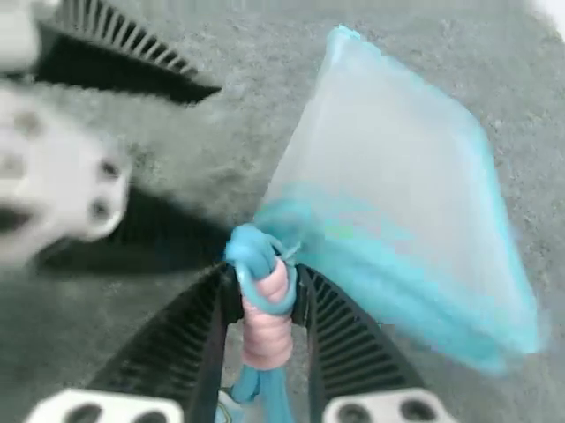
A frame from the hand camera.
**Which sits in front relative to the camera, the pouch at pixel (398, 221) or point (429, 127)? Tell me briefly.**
The pouch at pixel (398, 221).

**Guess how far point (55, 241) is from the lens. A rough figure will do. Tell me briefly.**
Somewhere near 9 centimetres.

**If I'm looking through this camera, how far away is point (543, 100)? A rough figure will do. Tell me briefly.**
Close to 36 centimetres.

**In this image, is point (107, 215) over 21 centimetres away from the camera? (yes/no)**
no

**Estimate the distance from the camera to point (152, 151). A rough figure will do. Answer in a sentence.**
I'd say 25 centimetres.

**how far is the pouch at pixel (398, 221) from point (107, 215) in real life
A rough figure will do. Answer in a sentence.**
It's about 18 centimetres.

